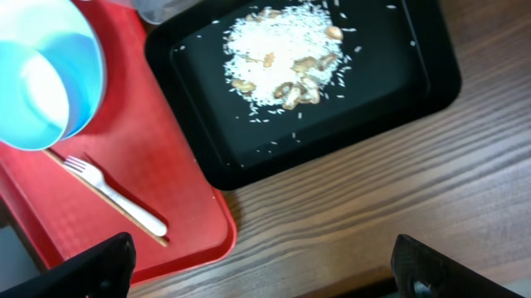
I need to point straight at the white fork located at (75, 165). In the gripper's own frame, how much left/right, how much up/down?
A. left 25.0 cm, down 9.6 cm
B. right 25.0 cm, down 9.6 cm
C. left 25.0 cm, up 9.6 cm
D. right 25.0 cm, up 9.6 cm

A

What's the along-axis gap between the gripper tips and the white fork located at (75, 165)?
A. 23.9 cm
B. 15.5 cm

A

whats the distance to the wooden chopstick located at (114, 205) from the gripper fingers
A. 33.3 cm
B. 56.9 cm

A

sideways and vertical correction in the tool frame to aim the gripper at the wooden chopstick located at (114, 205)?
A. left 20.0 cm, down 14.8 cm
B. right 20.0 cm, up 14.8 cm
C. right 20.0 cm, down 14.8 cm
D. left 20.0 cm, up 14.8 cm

A

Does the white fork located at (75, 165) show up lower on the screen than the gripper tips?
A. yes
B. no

B

